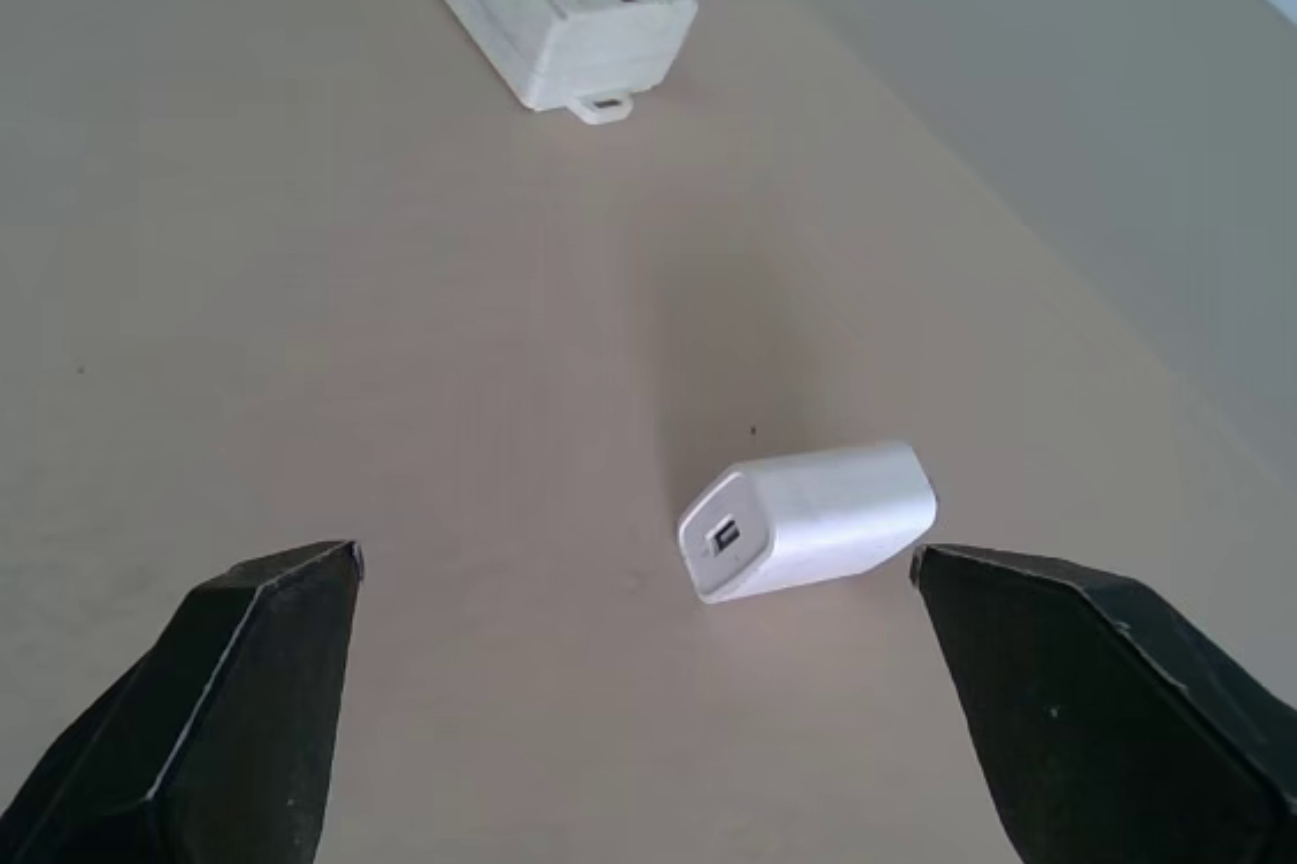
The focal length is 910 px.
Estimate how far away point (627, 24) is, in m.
0.27
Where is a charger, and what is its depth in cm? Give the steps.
Pixel: (802, 517)
Endpoints: (677, 544), (935, 491)
Size in the image = sqrt((935 - 677)^2 + (544 - 491)^2) = 263 px
Real size: about 6.1 cm
Depth = focal length * real size / size in the image = 910 * 6.1 / 263 = 21.1 cm
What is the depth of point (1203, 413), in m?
0.35
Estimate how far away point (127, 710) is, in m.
0.07
